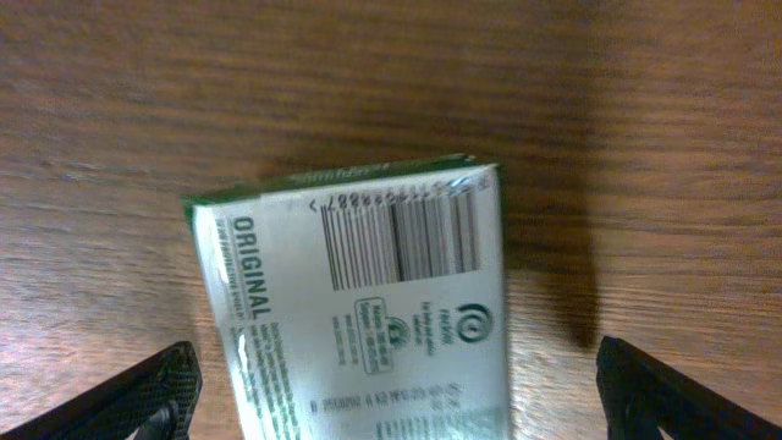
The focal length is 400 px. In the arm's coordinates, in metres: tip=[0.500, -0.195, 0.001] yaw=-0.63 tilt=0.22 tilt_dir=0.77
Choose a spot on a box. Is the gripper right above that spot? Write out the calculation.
Box: pixel (351, 252)
Going straight down, the gripper lands at: (386, 364)
Offset right in the picture ≈ -0.007 m
Offset up in the picture ≈ 0.035 m
Picture right, in the arm's axes = (cos(yaw), sin(yaw)) = (cos(-0.63), sin(-0.63)) = (0.808, -0.589)
Picture up, in the arm's axes = (-sin(yaw), cos(yaw)) = (0.589, 0.808)
Move = offset right × picture right + offset up × picture up = -0.007 × (0.808, -0.589) + 0.035 × (0.589, 0.808) = (0.015, 0.032) m
New position = tip + move = (0.500, -0.195) + (0.015, 0.032) = (0.515, -0.163) m
Length of the move = √(0.015² + 0.032²) = 0.035 m
Lined up (within 0.02 m)? 0.035 ≥ 0.02, so no
